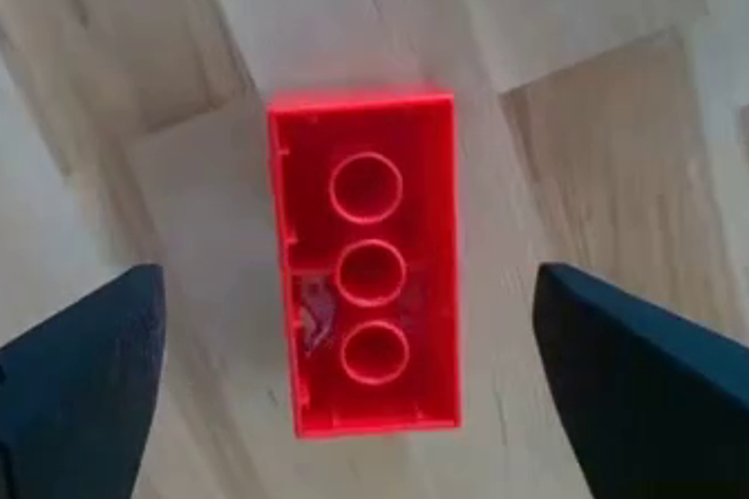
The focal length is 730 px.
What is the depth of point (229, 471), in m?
0.17
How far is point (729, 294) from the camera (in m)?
0.16
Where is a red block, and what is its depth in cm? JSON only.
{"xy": [361, 144], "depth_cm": 12.7}
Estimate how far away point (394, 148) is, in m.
0.13
